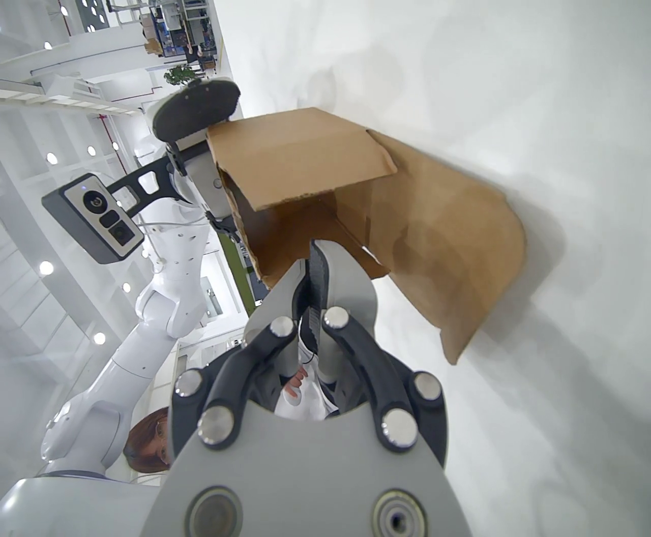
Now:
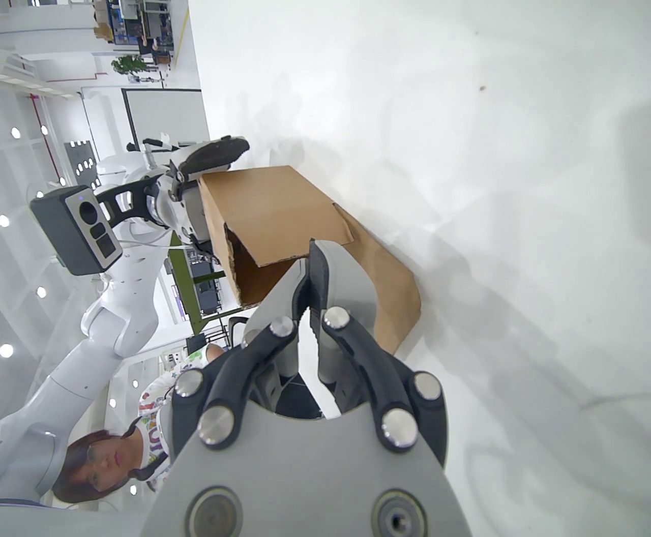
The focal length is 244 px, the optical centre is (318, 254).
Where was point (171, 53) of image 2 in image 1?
[214, 56]
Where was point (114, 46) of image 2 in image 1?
[164, 58]
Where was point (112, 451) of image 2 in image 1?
hidden
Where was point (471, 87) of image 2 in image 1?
out of view
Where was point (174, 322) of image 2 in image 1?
[237, 310]
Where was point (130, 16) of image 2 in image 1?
[174, 27]
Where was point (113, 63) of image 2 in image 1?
[165, 75]
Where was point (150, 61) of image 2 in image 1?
[198, 68]
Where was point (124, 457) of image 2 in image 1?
hidden
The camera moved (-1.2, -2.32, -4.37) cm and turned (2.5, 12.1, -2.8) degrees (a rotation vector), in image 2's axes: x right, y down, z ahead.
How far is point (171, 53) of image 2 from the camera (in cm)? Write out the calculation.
Match in image 1: (214, 56)
Lens distortion: too large to triangulate
Depth by eye ≈ 353.6 cm
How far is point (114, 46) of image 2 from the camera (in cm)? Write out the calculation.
Match in image 1: (164, 58)
Lens distortion: too large to triangulate
Depth by eye ≈ 354.5 cm
